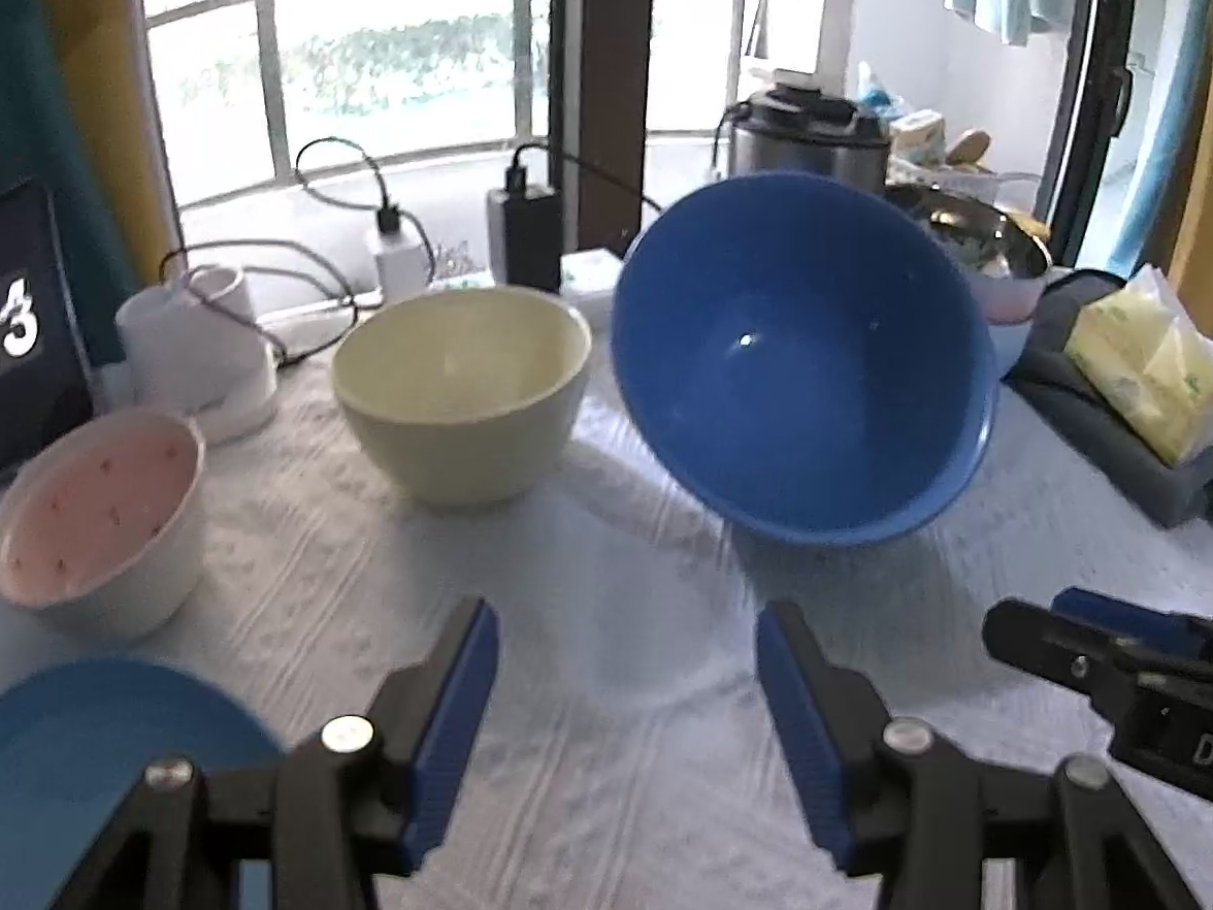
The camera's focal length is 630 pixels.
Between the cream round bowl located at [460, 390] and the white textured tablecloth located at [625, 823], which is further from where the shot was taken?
The cream round bowl.
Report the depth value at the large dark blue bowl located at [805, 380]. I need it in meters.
0.30m.
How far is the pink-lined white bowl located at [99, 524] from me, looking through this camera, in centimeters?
23cm.
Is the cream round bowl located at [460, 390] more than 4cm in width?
Yes.
